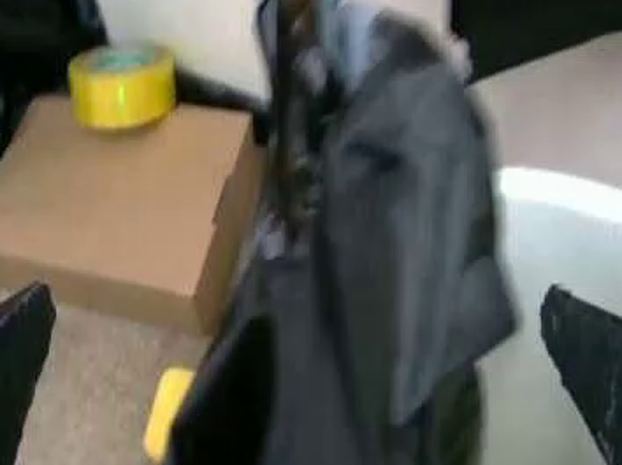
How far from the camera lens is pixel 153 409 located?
49.8cm

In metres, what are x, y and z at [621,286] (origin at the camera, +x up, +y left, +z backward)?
(-0.018, -0.132, -0.265)

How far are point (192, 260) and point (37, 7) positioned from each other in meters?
0.33

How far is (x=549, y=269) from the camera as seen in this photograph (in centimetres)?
28.2

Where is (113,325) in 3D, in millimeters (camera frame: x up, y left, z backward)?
(-74, 211, -583)

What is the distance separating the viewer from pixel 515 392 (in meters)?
0.32

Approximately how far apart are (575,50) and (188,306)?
355mm

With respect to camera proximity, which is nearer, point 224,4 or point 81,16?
point 224,4

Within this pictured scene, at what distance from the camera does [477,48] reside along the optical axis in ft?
1.28

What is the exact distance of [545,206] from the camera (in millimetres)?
272

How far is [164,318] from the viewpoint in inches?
22.23

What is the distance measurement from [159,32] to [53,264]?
0.25 meters

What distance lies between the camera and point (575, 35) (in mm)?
389

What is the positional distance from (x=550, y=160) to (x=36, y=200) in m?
0.51

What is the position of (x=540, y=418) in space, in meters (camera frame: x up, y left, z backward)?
(-0.075, -0.121, -0.317)

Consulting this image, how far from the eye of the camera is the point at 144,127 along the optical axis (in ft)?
2.11

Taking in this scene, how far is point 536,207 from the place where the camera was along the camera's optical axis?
0.899 ft

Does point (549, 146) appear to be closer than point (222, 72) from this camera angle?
Yes

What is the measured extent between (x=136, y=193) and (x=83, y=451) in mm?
208

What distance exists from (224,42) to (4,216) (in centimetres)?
28.4
